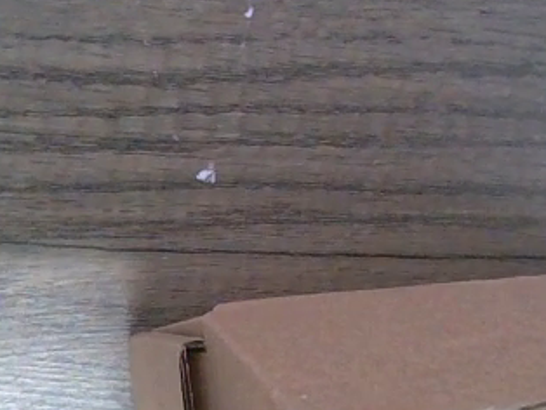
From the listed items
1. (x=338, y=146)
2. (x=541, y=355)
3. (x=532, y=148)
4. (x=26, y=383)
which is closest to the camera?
(x=541, y=355)

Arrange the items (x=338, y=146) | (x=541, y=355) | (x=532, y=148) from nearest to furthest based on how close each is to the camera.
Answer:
(x=541, y=355), (x=338, y=146), (x=532, y=148)

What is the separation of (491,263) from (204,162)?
0.325 ft

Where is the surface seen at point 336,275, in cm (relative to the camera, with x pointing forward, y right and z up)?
(20.6, 1.9, -2.1)

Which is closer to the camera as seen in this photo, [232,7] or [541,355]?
[541,355]

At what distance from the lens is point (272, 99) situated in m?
0.198

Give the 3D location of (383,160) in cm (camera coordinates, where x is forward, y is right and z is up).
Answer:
(20.9, 3.3, 1.3)

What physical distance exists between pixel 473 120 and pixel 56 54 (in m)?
0.127

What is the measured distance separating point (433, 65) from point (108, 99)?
0.099 m

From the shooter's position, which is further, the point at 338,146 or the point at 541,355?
the point at 338,146

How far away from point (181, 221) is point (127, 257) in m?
0.018

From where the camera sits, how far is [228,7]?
19.3cm

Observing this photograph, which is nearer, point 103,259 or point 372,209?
point 103,259

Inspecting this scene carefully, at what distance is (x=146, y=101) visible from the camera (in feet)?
0.614

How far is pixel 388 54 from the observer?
20.9 cm

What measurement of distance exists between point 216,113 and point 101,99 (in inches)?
1.25

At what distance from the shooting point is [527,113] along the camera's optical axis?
224 mm

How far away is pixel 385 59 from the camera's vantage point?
20.8 centimetres

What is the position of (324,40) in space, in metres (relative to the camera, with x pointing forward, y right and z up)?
(0.202, 0.015, 0.048)

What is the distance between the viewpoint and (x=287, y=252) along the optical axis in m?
0.201

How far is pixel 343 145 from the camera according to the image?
0.205 meters

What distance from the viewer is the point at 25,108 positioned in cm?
17.7
